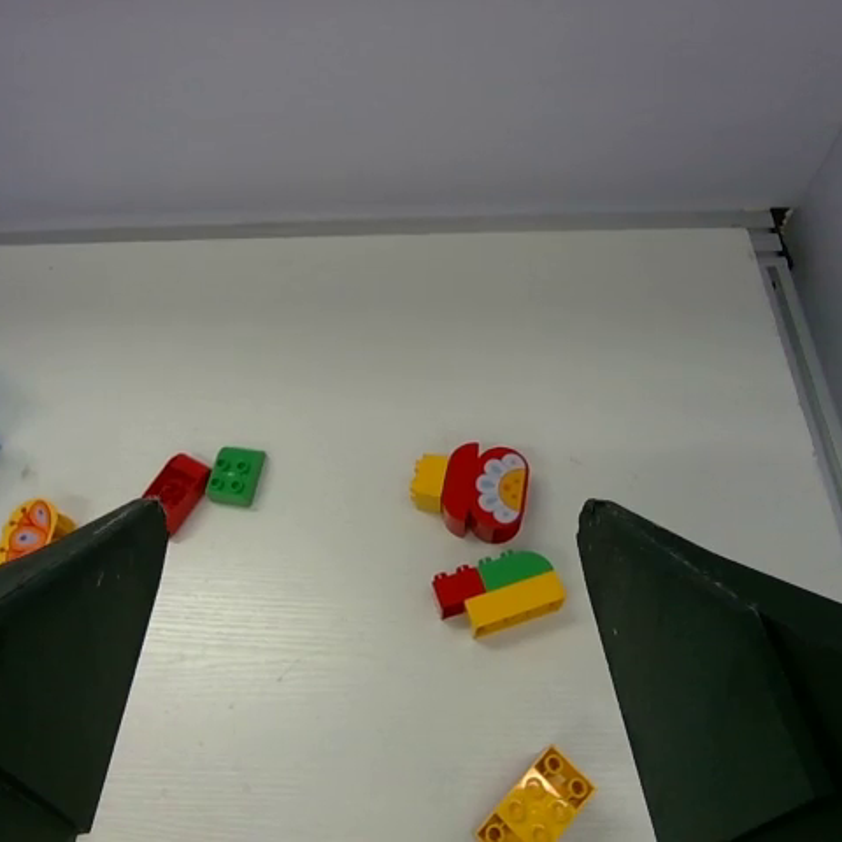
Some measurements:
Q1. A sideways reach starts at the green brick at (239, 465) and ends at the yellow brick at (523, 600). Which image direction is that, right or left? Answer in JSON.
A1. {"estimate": "right"}

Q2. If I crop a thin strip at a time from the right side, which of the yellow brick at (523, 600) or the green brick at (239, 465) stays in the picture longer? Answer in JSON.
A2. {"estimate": "the green brick"}

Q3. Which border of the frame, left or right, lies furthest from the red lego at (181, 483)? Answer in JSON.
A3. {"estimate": "right"}

